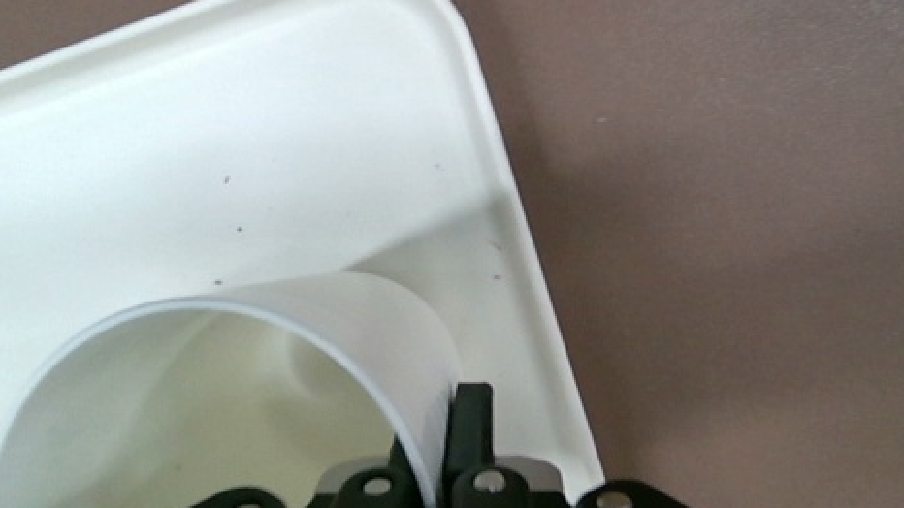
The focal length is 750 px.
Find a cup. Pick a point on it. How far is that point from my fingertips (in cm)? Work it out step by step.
Where the fingertips would meet: pixel (449, 423), depth ~ 16.4 cm
Cup: pixel (268, 384), depth ~ 19.6 cm
Ahead = object depth - fingertip depth = 19.6 - 16.4 = 3.2 cm
Right of the fingertips ~ -5.0 cm
Down from the fingertips ~ 0.2 cm
Total distance = sqrt(ahead**2 + right**2 + down**2) = sqrt(3.2**2 + (-5.0)**2 + 0.2**2) = 5.9 cm
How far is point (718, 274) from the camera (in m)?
0.20
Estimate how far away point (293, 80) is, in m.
0.20
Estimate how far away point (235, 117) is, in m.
0.21
